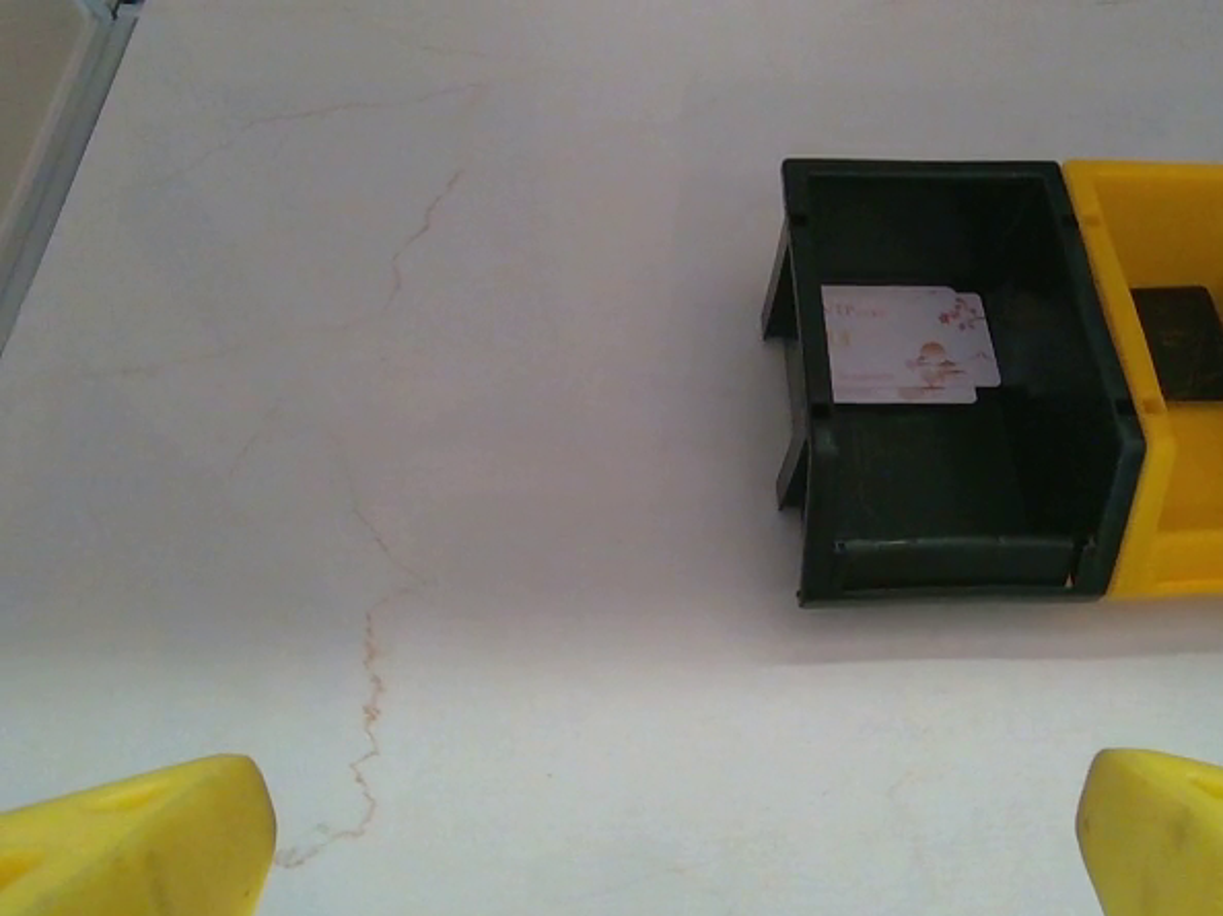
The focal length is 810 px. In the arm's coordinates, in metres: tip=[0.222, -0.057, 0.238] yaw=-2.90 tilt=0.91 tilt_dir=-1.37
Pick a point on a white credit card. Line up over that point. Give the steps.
White credit card: at (902, 340)
Going straight down, the gripper lands at: (643, 862)
Gap right in the image: about 0.123 m
Gap up in the image: about 0.224 m
Image right, in the arm's axes = (cos(yaw), sin(yaw)) = (cos(-2.90), sin(-2.90)) = (-0.971, -0.239)
Image up, in the arm's axes = (-sin(yaw), cos(yaw)) = (0.239, -0.971)
Move = gap right * image right + gap up * image up = 0.123 * (-0.971, -0.239) + 0.224 * (0.239, -0.971) = (-0.066, -0.247) m
New position = tip + move = (0.222, -0.057) + (-0.066, -0.247) = (0.156, -0.304) m
Distance to move = sqrt((-0.066)^2 + (-0.247)^2) = 0.256 m
Already lined up (within 0.02 m)? 0.256 >= 0.02, so no
